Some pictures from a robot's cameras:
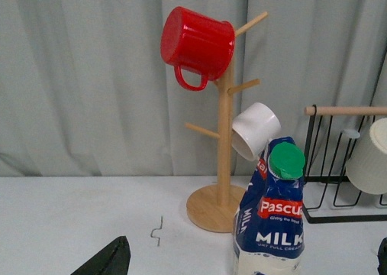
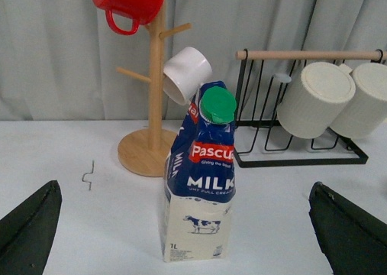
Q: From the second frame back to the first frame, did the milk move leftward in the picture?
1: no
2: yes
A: 1
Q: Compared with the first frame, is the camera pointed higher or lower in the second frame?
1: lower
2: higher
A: 1
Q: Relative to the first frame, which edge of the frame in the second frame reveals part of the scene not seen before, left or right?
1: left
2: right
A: 2
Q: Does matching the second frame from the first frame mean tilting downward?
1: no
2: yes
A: 2
